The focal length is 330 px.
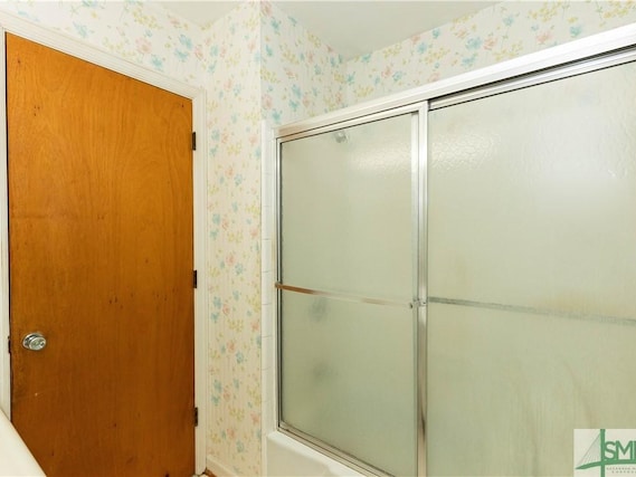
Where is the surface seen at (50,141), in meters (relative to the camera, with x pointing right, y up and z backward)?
(-1.02, 0.37, -1.29)

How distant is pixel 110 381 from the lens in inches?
58.2

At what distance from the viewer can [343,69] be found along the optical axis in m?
2.07

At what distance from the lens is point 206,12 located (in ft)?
5.48

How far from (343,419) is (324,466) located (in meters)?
0.21

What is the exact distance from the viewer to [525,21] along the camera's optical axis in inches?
57.9

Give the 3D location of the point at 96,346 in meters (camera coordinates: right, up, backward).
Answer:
(-0.94, -0.46, -1.43)

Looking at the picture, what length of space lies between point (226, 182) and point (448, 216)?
1.12 m

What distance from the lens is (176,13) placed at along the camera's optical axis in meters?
1.67

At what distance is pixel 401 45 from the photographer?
1860 millimetres

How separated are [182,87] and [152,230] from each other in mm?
738

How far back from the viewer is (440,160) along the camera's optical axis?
112cm

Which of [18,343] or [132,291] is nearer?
[18,343]

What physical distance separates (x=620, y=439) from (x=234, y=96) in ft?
6.35

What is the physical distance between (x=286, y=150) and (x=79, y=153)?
2.78 ft

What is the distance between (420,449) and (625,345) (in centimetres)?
75

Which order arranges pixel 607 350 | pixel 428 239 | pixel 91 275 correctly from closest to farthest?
pixel 607 350 < pixel 428 239 < pixel 91 275

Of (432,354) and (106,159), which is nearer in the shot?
(432,354)

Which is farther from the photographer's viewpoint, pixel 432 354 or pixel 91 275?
pixel 91 275

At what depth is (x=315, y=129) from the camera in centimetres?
147

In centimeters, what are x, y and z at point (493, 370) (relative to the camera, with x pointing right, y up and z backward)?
(58, -43, -105)

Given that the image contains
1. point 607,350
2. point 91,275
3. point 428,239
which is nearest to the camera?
point 607,350

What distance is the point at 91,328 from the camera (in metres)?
1.41
